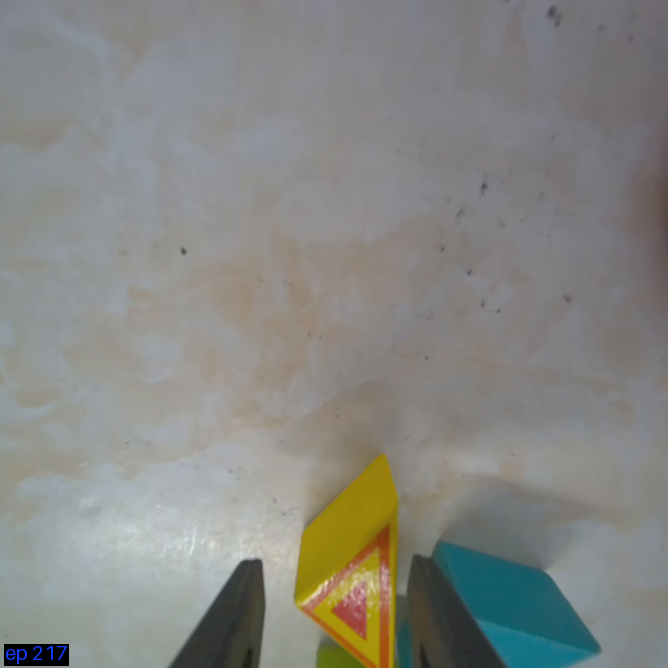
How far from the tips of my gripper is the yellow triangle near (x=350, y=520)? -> 14 mm.
